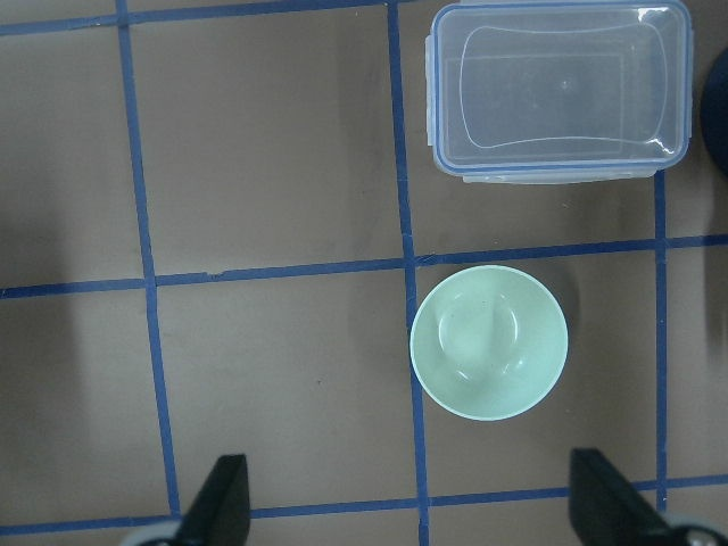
Q1. Before the grasp: does the green bowl fit within a 220 millimeters grip aperture?
[A] Yes [B] No
A1. [A]

